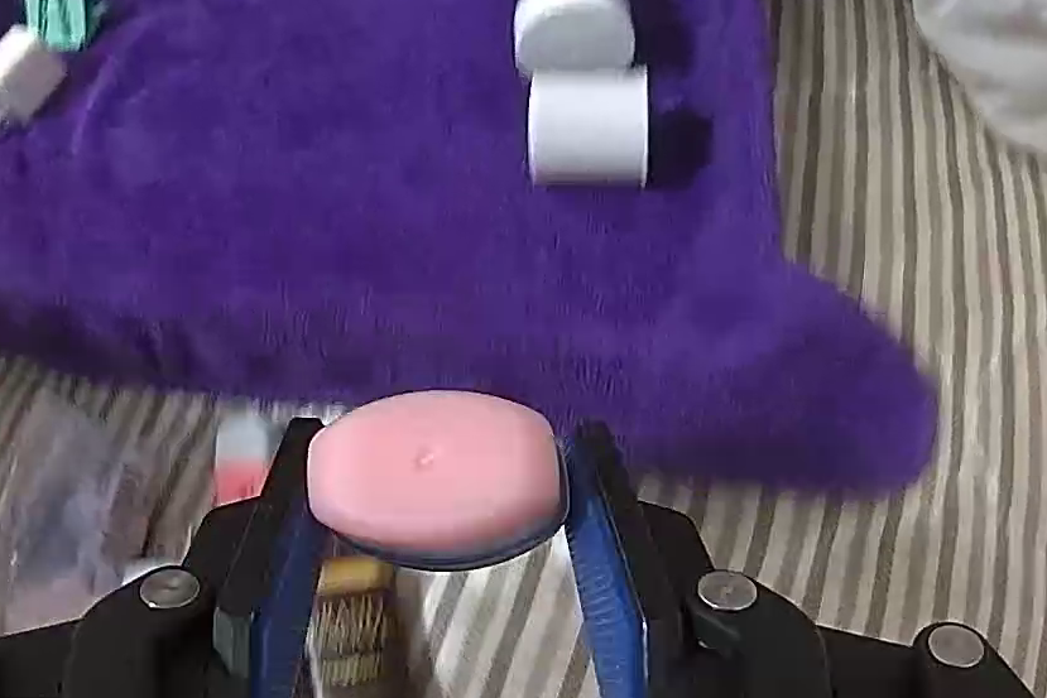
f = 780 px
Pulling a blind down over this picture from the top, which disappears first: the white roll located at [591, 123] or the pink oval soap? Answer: the white roll
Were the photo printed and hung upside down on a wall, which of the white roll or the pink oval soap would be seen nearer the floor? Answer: the white roll
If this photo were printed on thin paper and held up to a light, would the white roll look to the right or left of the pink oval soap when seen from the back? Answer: left
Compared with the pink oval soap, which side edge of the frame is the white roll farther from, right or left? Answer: left
